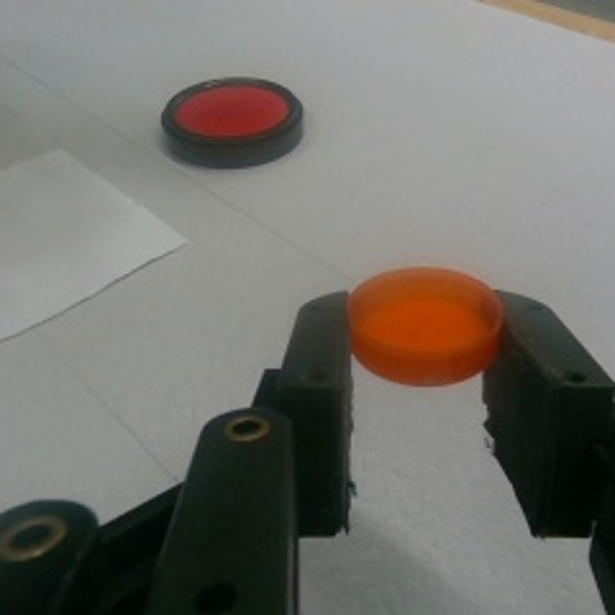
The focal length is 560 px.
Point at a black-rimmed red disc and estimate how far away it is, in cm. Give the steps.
Location: (234, 119)
Edges: (162, 123), (301, 123)
Apparent size = 301 - 162 = 139 px
Actual size ≈ 6.6 cm
Depth = focal length × actual size / apparent size = 560 × 6.6 / 139 = 26.6 cm
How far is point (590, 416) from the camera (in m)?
0.07
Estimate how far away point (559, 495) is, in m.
0.08
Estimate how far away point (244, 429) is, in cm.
7.0
